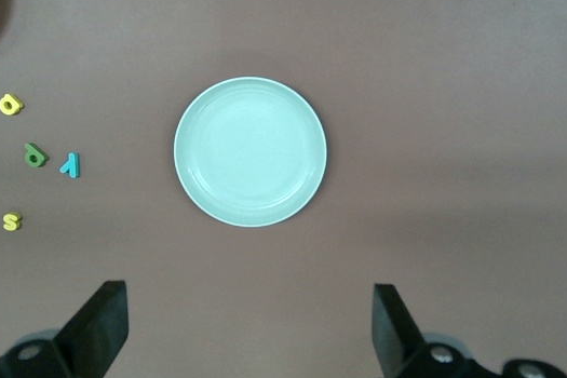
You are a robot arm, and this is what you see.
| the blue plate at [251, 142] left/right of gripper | left |
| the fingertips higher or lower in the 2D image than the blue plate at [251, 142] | lower |
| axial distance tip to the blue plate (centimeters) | 40 |
